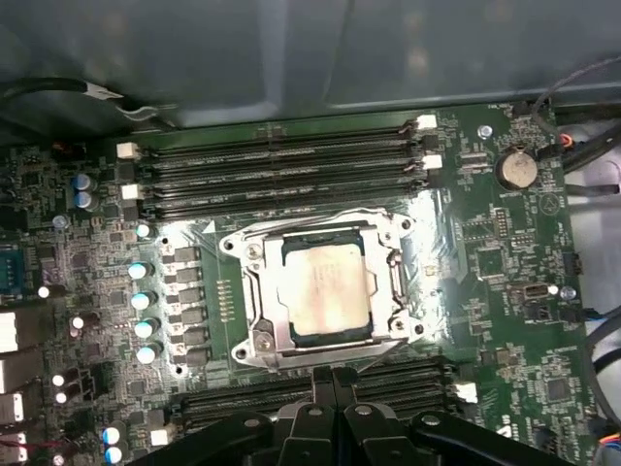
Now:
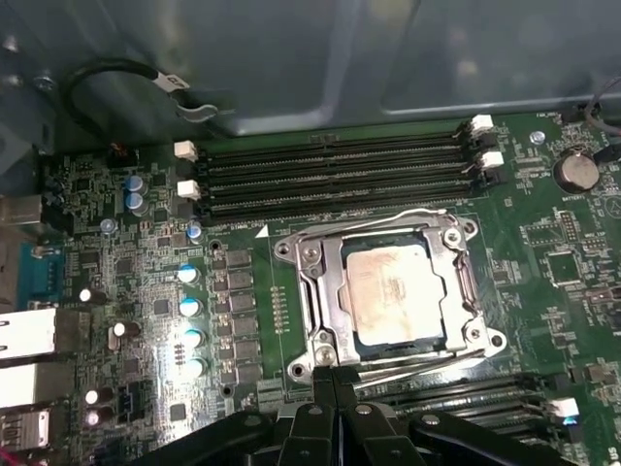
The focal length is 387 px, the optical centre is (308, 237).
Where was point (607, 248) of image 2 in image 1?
[534, 244]
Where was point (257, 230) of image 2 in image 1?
[204, 226]
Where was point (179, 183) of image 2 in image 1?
[123, 188]
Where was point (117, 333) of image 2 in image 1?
[77, 326]
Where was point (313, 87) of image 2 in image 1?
[254, 89]
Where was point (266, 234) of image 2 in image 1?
[213, 230]
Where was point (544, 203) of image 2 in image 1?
[482, 199]
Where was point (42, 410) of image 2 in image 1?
[15, 392]
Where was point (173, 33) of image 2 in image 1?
[94, 55]
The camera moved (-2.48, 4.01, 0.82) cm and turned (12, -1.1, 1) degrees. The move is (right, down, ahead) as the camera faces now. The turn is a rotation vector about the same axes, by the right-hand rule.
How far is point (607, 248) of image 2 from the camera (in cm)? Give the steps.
Match in image 1: (534, 244)
Lens distortion: small
Corrected for the turn = (534, 244) rotated by (-12, 1.1, -1) degrees = (551, 323)
Shift in y = 323 − 248 = 75 px
Pixels from centre = 323 − 237 = 86 px
Depth = (focal length × move down − pixels from centre × move ahead) / shift = (387 × 4.01 − 86 × 0.82) / 75 = (1551.87 − 70.52) / 75 = 1481.35 / 75 = 19.8 cm
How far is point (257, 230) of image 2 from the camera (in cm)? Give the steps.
Match in image 1: (204, 226)
Lens distortion: small
Corrected for the turn = (204, 226) rotated by (-12, 1.1, -1) degrees = (211, 309)
Shift in y = 309 − 230 = 79 px
Pixels from centre = 309 − 237 = 72 px
Depth = (focal length × move down − pixels from centre × move ahead) / shift = (387 × 4.01 − 72 × 0.82) / 79 = (1551.87 − 59.04) / 79 = 1492.83 / 79 = 18.9 cm
